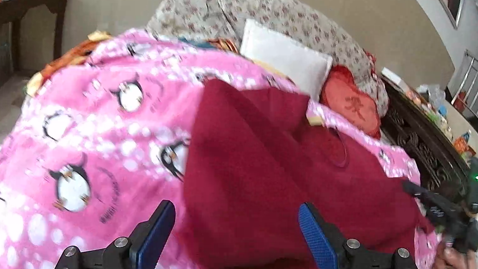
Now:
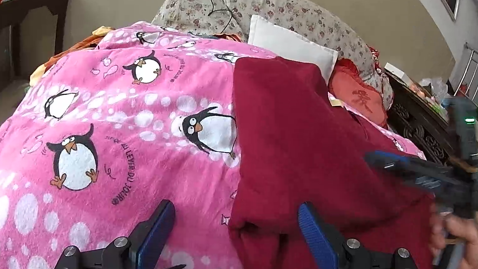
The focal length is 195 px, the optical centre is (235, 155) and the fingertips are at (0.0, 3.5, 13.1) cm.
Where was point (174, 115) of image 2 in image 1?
[153, 144]
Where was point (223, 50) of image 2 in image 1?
[205, 68]
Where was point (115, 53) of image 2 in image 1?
[103, 74]
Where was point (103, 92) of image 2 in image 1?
[93, 118]
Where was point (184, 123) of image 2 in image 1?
[161, 151]
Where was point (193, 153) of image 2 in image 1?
[167, 180]
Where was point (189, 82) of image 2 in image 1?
[167, 111]
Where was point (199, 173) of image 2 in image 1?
[172, 197]
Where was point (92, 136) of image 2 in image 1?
[85, 166]
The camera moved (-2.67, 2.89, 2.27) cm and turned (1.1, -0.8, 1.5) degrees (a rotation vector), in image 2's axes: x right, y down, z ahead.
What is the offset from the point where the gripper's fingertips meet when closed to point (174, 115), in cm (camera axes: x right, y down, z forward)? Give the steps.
In image 1: (153, 144)
Lens distortion: small
Without the rotation = (153, 144) rotated by (-1.1, 0.8, -1.5) degrees = (156, 150)
Disparity in y = 150 - 115 = 35 px
Pixels from centre = 150 - 155 = -5 px
Depth = (focal length × move down - pixels from centre × move ahead) / disparity = (195 × 2.89 - (-5) × 2.27) / 35 = (563.55 - (-11.35)) / 35 = 574.9 / 35 = 16.4 cm
Right of the camera ≈ -5.4 cm
Down from the camera ≈ -3.6 cm
From the fingertips = (right, down, depth) - fingertips = (-5.4, -3.6, 16.4) - (0.0, 3.5, 13.1) = (-5.4, -7.1, 3.3) cm
Between the fingers? no
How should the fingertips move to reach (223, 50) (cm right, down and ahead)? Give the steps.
In image 1: (205, 68)
Lens distortion: too large to triangulate
Depth by eye ≈ 25.8 cm
Right of the camera ≈ -1.8 cm
Down from the camera ≈ -15.6 cm
From the fingertips = (right, down, depth) - fingertips = (-1.8, -15.6, 25.8) - (0.0, 3.5, 13.1) = (-1.8, -19.1, 12.7) cm
Between the fingers? no
